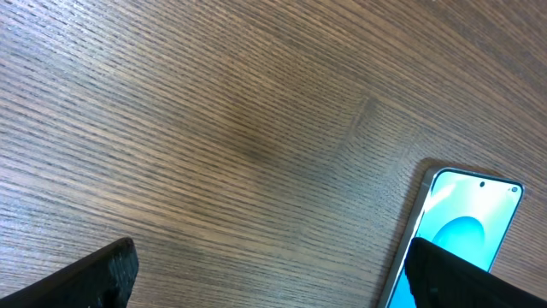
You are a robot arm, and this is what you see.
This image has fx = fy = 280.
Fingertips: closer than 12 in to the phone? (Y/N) Y
